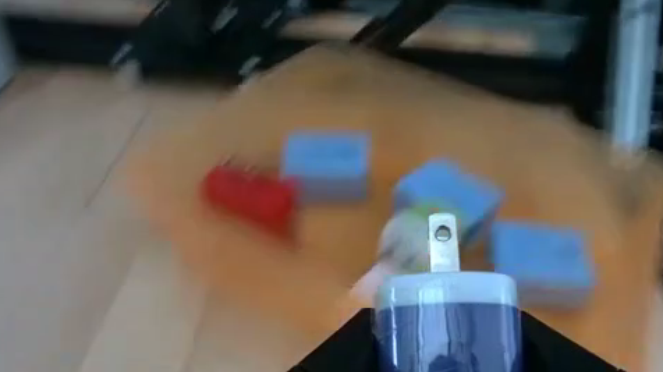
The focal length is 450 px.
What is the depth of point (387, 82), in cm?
37.0
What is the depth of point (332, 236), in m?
0.292
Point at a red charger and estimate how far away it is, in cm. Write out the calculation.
Location: (247, 191)
Opposite edges: (203, 180), (294, 211)
Size in the image = sqrt((294 - 203)^2 + (211 - 180)^2) = 96 px
True size: about 4.8 cm
Distance = focal length * true size / size in the image = 450 * 4.8 / 96 = 22.5 cm
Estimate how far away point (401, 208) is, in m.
0.291
